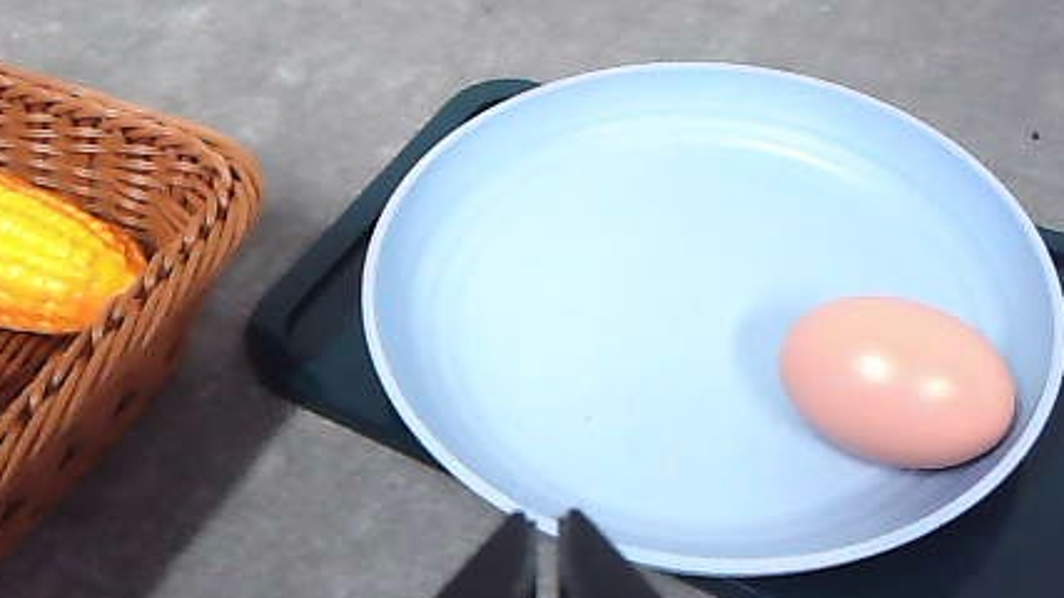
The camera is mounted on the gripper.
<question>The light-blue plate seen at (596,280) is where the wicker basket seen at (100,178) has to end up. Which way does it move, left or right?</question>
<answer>right</answer>
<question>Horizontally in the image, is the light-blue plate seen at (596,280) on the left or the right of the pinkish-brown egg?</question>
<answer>left</answer>
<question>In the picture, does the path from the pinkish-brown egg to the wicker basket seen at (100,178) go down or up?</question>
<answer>up</answer>
